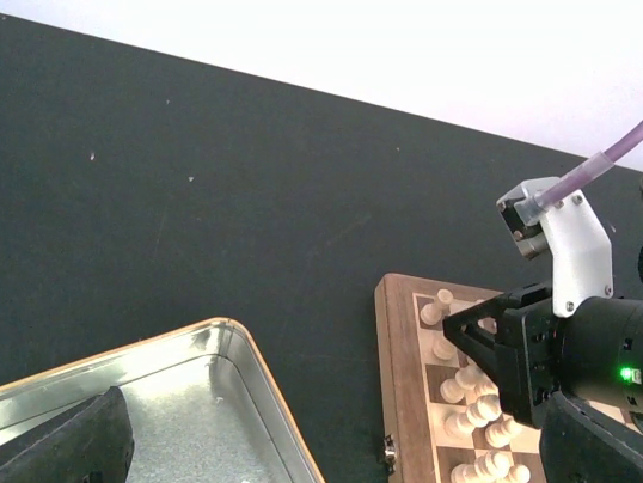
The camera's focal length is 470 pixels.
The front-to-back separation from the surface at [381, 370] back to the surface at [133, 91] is 5.2 inches.
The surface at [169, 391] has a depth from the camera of 12.0 inches.
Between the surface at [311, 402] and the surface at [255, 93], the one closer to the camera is the surface at [311, 402].
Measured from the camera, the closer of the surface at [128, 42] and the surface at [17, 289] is the surface at [17, 289].
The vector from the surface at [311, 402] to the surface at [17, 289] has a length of 8.6 inches.
